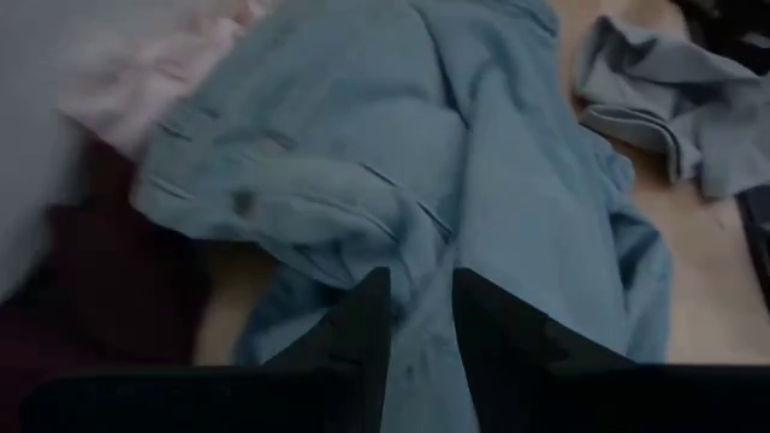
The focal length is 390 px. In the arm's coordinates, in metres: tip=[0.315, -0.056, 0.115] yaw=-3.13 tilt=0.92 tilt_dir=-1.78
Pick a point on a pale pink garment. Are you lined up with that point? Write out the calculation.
Pale pink garment: pixel (124, 90)
Going straight down, the gripper lands at: (400, 312)
Error right in the image ≈ -0.115 m
Error up in the image ≈ 0.092 m
Image right, in the arm's axes = (cos(yaw), sin(yaw)) = (cos(-3.13), sin(-3.13)) = (-1.000, -0.012)
Image up, in the arm's axes = (-sin(yaw), cos(yaw)) = (0.012, -1.000)
Move = error right * image right + error up * image up = -0.115 * (-1.000, -0.012) + 0.092 * (0.012, -1.000) = (0.116, -0.091) m
Target = tip + move = (0.315, -0.056) + (0.116, -0.091) = (0.431, -0.147) m
Length of the move = sqrt(0.116^2 + (-0.091)^2) = 0.147 m
Lined up (within 0.02 m)? 0.147 >= 0.02, so no
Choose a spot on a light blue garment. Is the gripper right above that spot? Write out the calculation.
Light blue garment: pixel (378, 144)
Going straight down, the gripper lands at: (400, 312)
Error right in the image ≈ -0.006 m
Error up in the image ≈ 0.077 m
Image right, in the arm's axes = (cos(yaw), sin(yaw)) = (cos(-3.13), sin(-3.13)) = (-1.000, -0.012)
Image up, in the arm's axes = (-sin(yaw), cos(yaw)) = (0.012, -1.000)
Move = error right * image right + error up * image up = -0.006 * (-1.000, -0.012) + 0.077 * (0.012, -1.000) = (0.007, -0.077) m
Target = tip + move = (0.315, -0.056) + (0.007, -0.077) = (0.322, -0.133) m
Length of the move = sqrt(0.007^2 + (-0.077)^2) = 0.077 m
Lined up (within 0.02 m)? 0.077 >= 0.02, so no
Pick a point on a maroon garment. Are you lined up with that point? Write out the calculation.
Maroon garment: pixel (111, 313)
Going straight down, the gripper lands at: (400, 312)
Error right in the image ≈ -0.106 m
Error up in the image ≈ 0.010 m
Image right, in the arm's axes = (cos(yaw), sin(yaw)) = (cos(-3.13), sin(-3.13)) = (-1.000, -0.012)
Image up, in the arm's axes = (-sin(yaw), cos(yaw)) = (0.012, -1.000)
Move = error right * image right + error up * image up = -0.106 * (-1.000, -0.012) + 0.010 * (0.012, -1.000) = (0.106, -0.009) m
Target = tip + move = (0.315, -0.056) + (0.106, -0.009) = (0.421, -0.065) m
Length of the move = sqrt(0.106^2 + (-0.009)^2) = 0.106 m
Lined up (within 0.02 m)? 0.106 >= 0.02, so no
